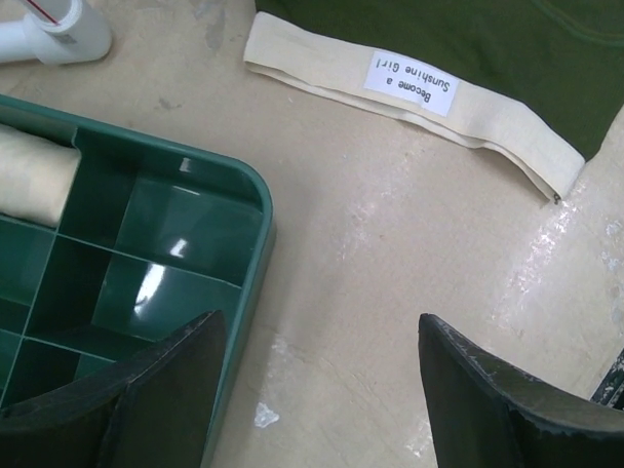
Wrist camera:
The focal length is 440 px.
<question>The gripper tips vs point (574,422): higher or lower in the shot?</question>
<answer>higher</answer>
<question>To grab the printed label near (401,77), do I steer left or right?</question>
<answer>right</answer>
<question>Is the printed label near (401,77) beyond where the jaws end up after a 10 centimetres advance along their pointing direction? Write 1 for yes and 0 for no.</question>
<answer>1</answer>
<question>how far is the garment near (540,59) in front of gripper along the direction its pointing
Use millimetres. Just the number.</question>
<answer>237</answer>
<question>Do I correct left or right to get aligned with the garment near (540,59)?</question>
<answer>right</answer>
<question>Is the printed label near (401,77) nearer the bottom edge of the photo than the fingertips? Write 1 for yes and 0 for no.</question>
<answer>0</answer>
